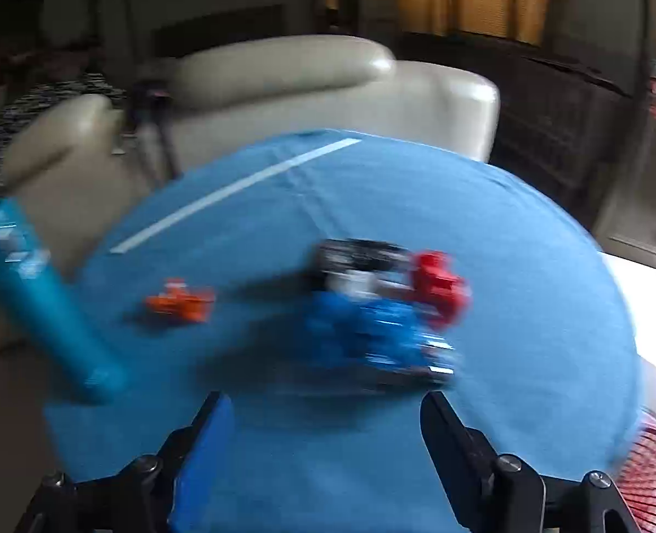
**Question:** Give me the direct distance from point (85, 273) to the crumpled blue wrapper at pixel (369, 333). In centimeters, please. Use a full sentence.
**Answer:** A string stretched from point (85, 273) to the crumpled blue wrapper at pixel (369, 333) would measure 46.0 cm.

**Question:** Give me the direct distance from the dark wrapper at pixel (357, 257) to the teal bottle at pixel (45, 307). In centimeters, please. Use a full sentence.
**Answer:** A string stretched from the dark wrapper at pixel (357, 257) to the teal bottle at pixel (45, 307) would measure 31.0 cm.

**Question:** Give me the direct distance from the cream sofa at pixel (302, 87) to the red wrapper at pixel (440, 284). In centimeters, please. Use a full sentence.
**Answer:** A string stretched from the cream sofa at pixel (302, 87) to the red wrapper at pixel (440, 284) would measure 59.0 cm.

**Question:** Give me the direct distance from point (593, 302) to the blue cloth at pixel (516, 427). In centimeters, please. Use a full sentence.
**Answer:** A string stretched from point (593, 302) to the blue cloth at pixel (516, 427) would measure 24.7 cm.

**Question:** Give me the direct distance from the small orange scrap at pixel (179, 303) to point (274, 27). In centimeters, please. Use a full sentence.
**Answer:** A string stretched from the small orange scrap at pixel (179, 303) to point (274, 27) would measure 454.4 cm.

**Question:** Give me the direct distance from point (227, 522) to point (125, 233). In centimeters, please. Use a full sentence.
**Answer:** A string stretched from point (227, 522) to point (125, 233) would measure 49.2 cm.

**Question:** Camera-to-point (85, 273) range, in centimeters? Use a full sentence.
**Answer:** Point (85, 273) is at a depth of 44.1 cm.

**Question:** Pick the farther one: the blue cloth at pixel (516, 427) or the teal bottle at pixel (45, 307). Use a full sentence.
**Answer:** Measured from the camera, the farther of the blue cloth at pixel (516, 427) and the teal bottle at pixel (45, 307) is the blue cloth.

